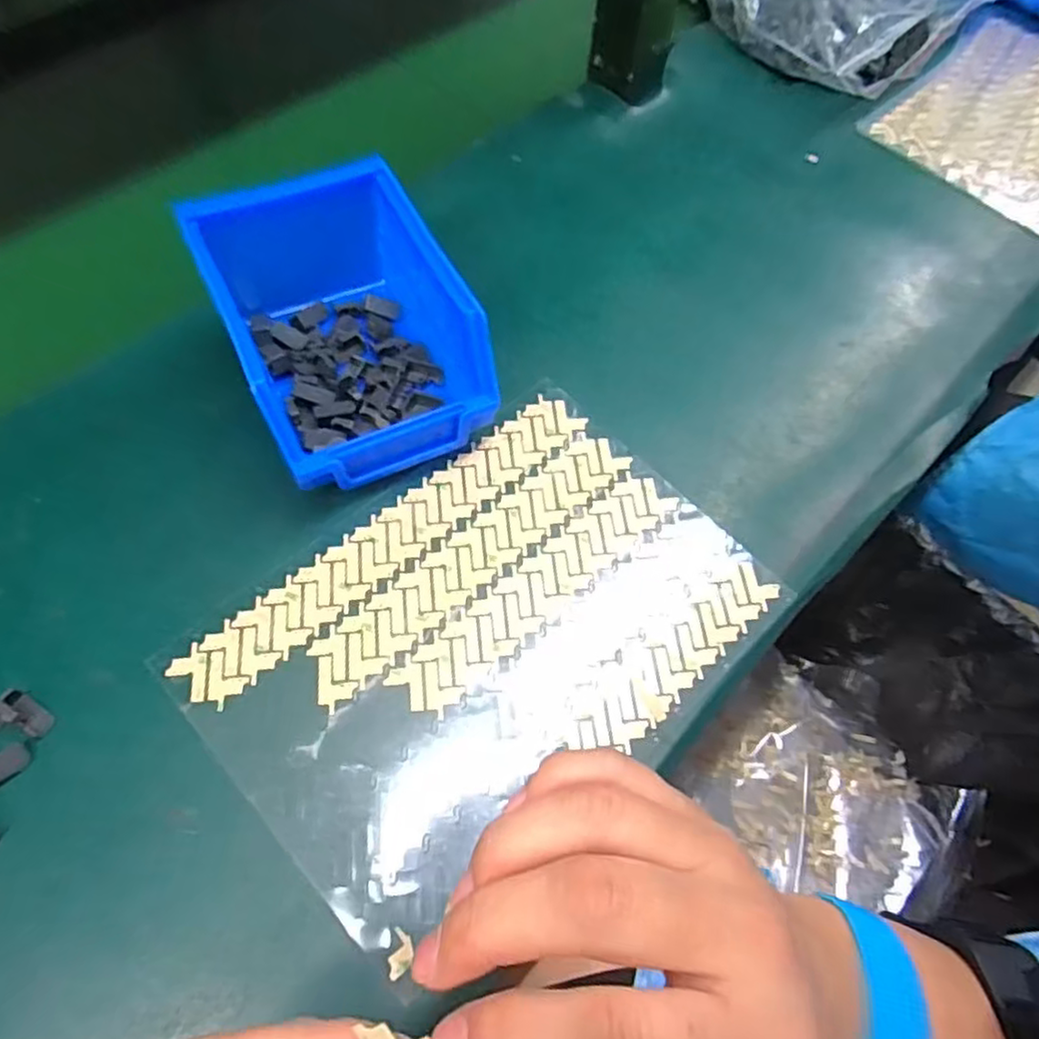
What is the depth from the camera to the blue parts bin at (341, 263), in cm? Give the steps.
Edges: (290, 180), (416, 467)
True span across the view ≈ 15.9 cm
Apparent span = √((416 − 290)² + (467 − 180)²) = 313 px
Focal length ≈ 690 px
Distance from the camera = focal length × true span / apparent span = 690 × 15.9 / 313 = 35.1 cm
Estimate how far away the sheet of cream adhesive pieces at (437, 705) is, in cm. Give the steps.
Edges: (267, 826), (695, 503)
True span across the view ≈ 25.2 cm
Apparent span = √((695 − 267)² + (826 − 503)²) = 536 px
Distance from the camera = focal length × true span / apparent span = 690 × 25.2 / 536 = 32.4 cm
